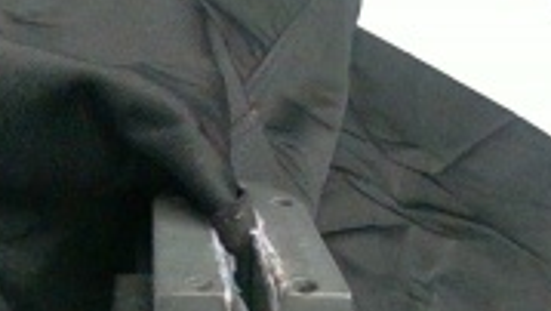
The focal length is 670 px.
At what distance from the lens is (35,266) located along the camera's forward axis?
0.353 feet

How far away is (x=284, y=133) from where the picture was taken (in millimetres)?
189

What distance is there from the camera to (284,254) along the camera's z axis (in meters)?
0.092

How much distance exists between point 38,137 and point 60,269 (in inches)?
0.93

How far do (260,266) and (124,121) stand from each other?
3.3cm

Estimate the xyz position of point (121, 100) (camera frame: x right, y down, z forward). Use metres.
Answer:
(-0.024, -0.009, 0.103)

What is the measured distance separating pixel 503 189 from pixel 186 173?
0.161 meters

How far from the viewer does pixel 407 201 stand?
21.6cm

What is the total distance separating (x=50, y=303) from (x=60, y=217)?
0.015m

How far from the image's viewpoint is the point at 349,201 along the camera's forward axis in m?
0.202

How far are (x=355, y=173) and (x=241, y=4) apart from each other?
2.48 inches

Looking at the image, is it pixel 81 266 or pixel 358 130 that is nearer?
pixel 81 266

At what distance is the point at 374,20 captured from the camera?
287mm

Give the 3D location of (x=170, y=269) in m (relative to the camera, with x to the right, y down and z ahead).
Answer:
(-0.014, 0.015, 0.086)

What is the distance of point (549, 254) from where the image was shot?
22.6cm

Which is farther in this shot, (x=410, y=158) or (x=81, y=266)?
(x=410, y=158)

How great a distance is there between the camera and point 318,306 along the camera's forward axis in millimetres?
81

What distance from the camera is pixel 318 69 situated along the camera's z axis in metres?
0.209

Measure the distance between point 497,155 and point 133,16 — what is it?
0.138 meters

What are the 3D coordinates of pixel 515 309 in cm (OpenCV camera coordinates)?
(6.8, 4.5, 20.3)
